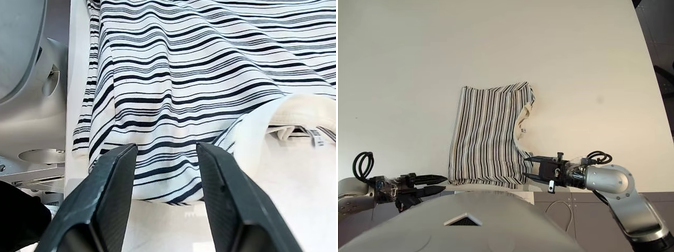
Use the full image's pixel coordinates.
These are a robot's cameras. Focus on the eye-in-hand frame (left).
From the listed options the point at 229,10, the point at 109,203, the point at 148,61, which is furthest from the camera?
the point at 229,10

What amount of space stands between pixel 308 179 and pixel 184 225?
0.119 metres

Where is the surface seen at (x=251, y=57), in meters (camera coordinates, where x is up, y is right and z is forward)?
(0.077, 0.095, 0.196)

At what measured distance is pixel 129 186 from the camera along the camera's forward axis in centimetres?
8.4

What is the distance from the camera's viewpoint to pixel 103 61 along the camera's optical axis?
0.169m

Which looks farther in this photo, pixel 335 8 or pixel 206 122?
pixel 335 8

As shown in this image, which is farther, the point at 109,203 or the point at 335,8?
the point at 335,8

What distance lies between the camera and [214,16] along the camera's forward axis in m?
0.220

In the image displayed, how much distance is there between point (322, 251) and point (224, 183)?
0.144 meters

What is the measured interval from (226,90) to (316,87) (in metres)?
0.102

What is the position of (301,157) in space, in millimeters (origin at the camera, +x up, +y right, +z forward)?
(-29, 125, 155)

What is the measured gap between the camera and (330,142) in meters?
0.159

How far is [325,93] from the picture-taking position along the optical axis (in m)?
0.176

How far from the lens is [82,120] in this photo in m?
0.150

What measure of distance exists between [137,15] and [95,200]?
0.703 ft

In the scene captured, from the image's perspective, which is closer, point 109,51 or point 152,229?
point 152,229

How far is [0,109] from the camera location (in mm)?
143

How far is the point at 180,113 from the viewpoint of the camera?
0.156m

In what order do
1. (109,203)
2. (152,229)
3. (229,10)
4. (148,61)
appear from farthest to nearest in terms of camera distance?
1. (229,10)
2. (148,61)
3. (152,229)
4. (109,203)

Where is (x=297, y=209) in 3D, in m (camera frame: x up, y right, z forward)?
(-0.071, 0.110, 0.138)

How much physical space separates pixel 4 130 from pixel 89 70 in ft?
0.321

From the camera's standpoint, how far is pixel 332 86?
183 mm

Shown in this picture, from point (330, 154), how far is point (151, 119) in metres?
0.172
